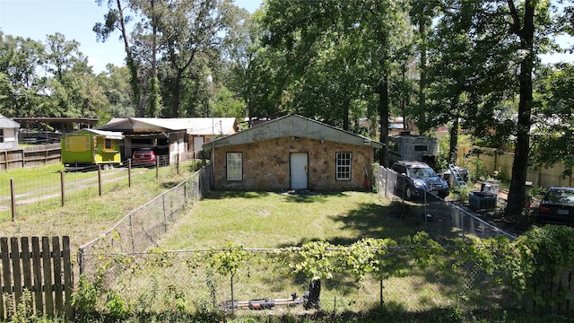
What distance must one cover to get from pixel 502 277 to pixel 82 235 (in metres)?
9.85

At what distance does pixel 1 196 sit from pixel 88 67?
217 ft

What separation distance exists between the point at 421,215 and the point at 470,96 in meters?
5.36

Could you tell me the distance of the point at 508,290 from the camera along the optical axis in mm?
6328

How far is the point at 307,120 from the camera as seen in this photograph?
2022 centimetres

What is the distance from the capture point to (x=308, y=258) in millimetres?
6070

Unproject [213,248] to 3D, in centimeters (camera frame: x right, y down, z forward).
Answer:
(-122, 143, 615)

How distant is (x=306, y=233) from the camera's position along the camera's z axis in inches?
470

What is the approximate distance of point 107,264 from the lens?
5.98 meters

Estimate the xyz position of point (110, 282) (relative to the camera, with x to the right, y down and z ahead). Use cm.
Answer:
(-312, 213, 660)

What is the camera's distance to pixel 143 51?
43250mm

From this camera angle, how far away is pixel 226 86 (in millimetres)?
62031

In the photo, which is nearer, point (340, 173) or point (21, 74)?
point (340, 173)

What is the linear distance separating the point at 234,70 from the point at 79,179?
1315 inches

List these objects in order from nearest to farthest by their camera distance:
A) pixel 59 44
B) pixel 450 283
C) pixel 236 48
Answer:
pixel 450 283 → pixel 236 48 → pixel 59 44

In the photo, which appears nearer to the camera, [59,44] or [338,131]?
[338,131]

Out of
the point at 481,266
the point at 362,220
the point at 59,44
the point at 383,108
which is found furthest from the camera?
the point at 59,44

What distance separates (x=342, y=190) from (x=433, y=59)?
8.45 m

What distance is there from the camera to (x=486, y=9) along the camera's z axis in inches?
569

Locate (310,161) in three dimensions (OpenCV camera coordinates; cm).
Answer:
(134, 3, 2097)

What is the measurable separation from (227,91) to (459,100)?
50.2 m

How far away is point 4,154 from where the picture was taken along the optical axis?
2316 cm

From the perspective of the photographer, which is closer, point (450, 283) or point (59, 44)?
point (450, 283)
